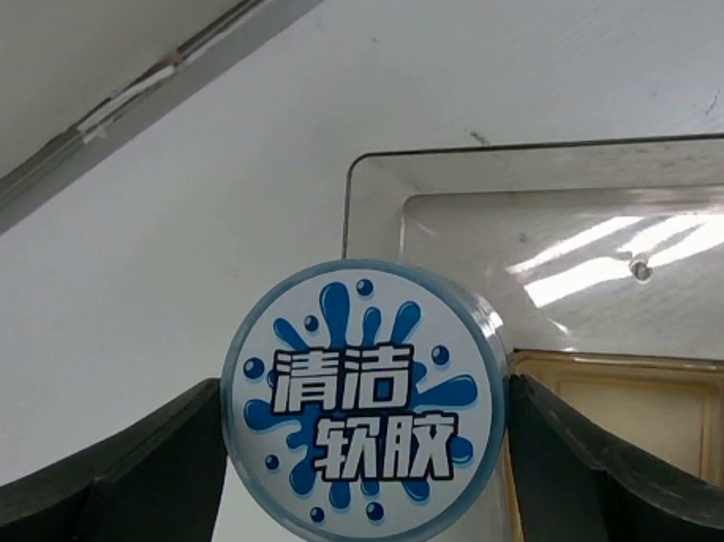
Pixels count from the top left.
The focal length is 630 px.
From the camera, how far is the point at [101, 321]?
387 mm
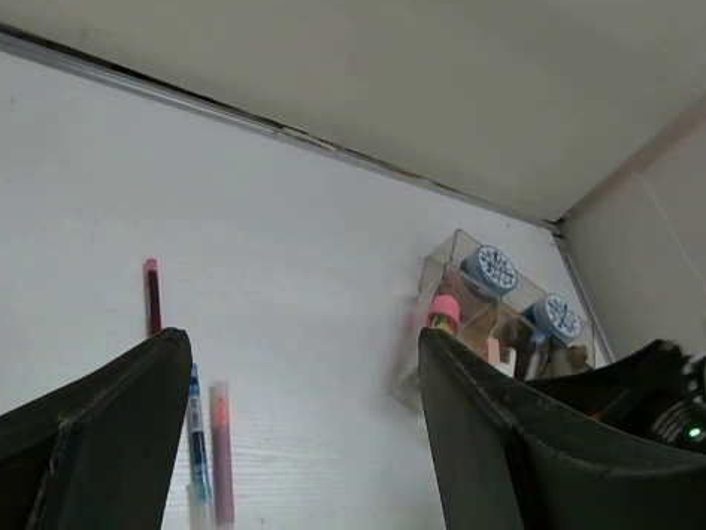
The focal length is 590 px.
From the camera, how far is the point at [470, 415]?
96 mm
